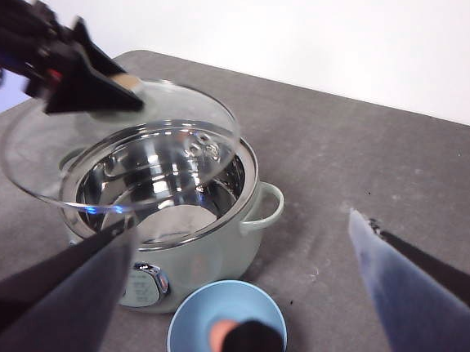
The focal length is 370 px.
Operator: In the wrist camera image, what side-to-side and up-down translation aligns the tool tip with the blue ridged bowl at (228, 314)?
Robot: left: 2.0 centimeters, down: 25.3 centimeters
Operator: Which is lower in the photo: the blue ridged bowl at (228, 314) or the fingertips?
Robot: the blue ridged bowl at (228, 314)
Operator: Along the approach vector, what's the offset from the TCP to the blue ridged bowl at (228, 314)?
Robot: 21.4 centimeters
